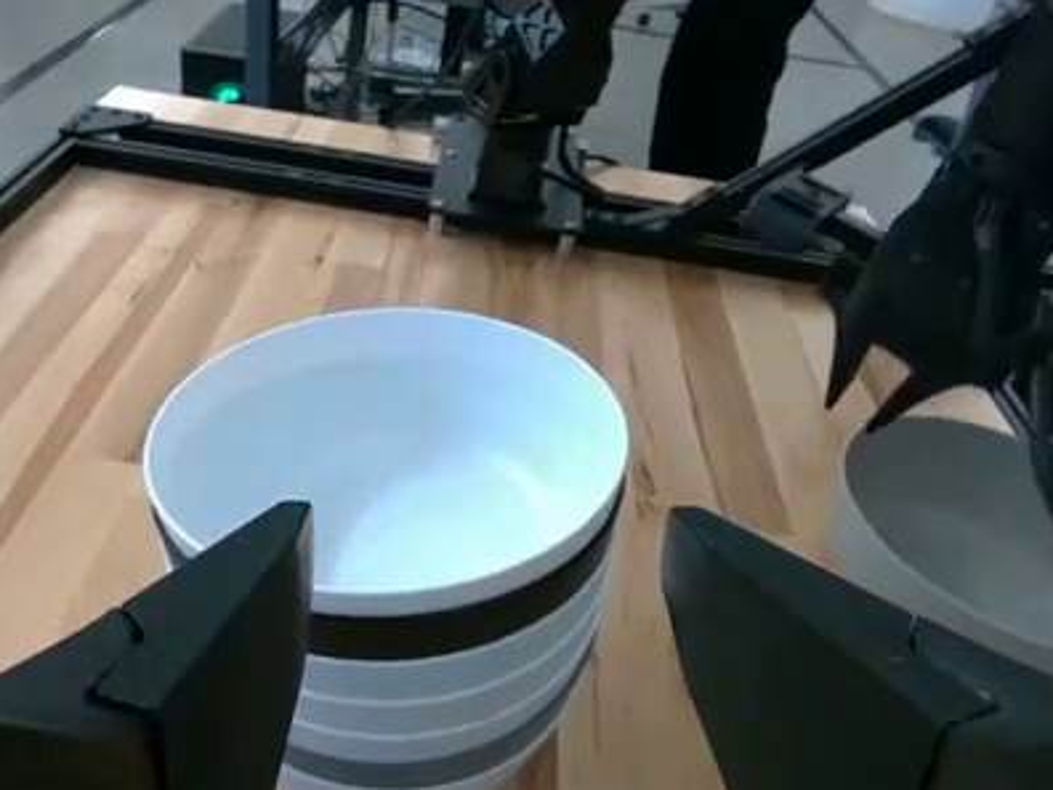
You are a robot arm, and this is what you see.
The top white bowl at (410,416) is roughly 14.7 cm across.
The distance between the camera and the top white bowl at (410,416) comes out to 31.3 cm.
